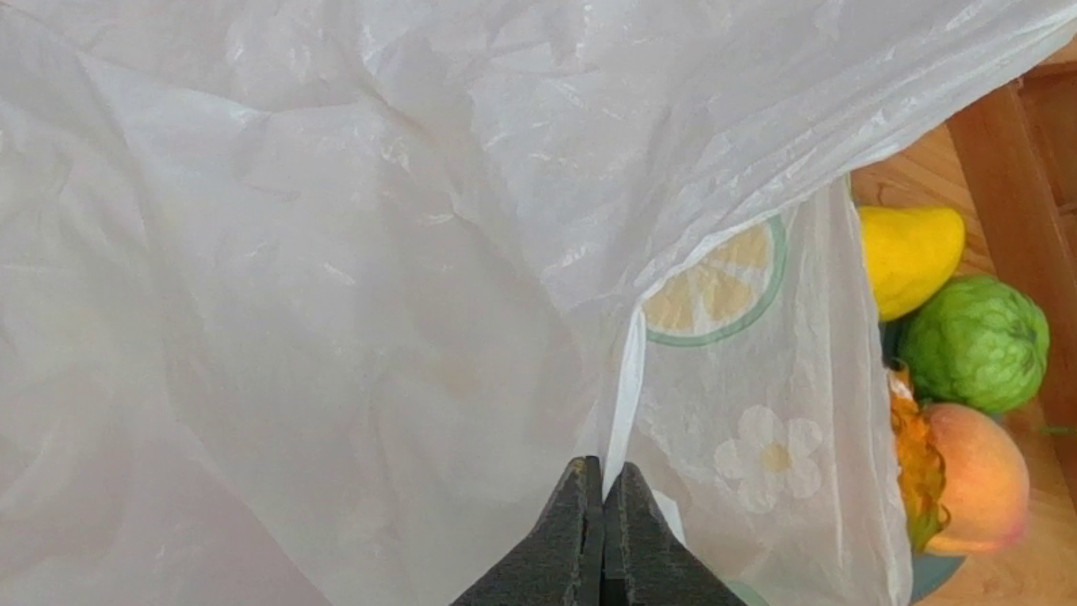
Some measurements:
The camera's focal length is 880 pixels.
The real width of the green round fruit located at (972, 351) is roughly 0.069 m.
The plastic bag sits 0.218 m from the camera.
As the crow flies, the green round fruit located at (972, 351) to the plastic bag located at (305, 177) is 0.334 m.
